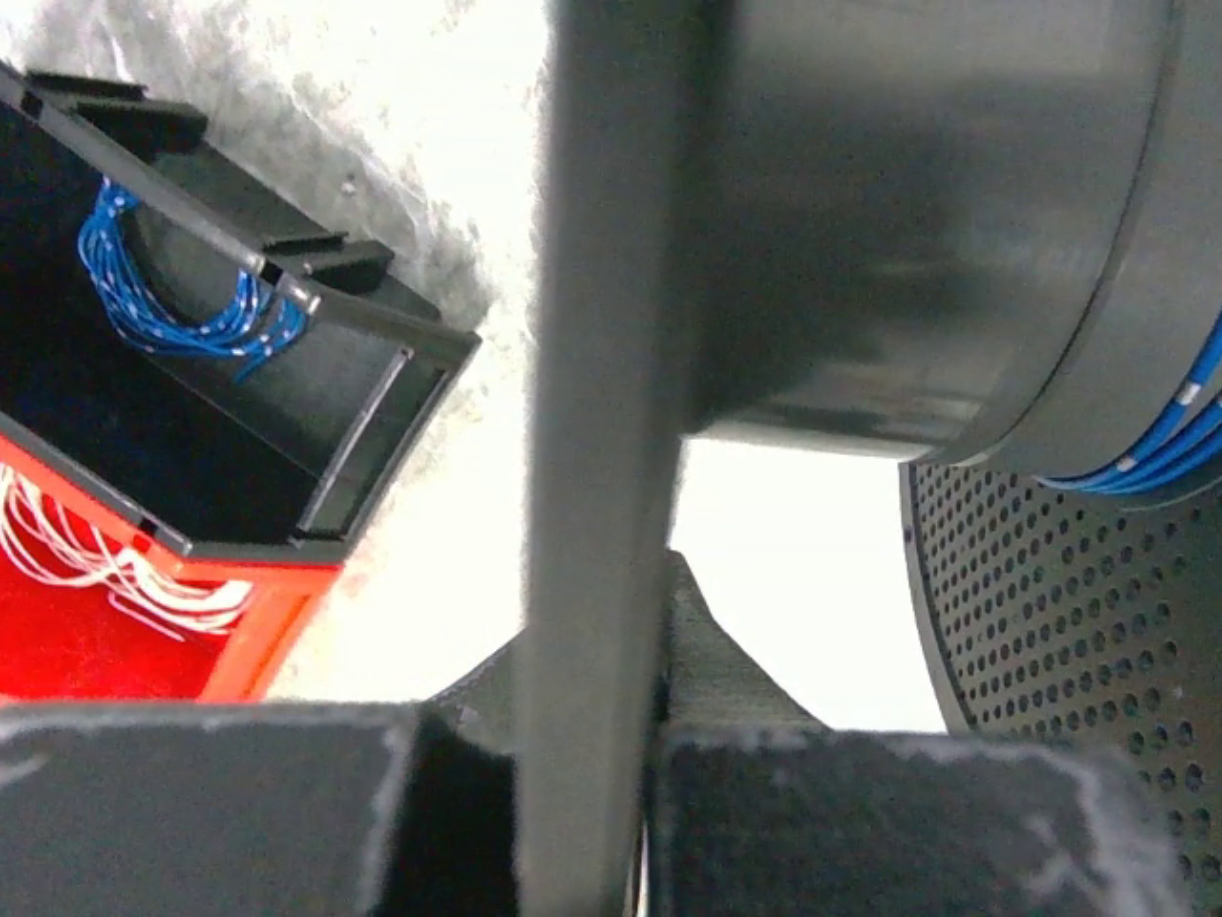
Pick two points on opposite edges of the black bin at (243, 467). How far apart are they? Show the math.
Actual size ≈ 12.9 cm
Opposite edges: (33, 453), (231, 163)
Size in pixels = √((231 − 33)² + (453 − 163)²) = 351 px
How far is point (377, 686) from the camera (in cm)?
40.8
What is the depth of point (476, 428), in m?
0.35
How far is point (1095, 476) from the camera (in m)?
0.11
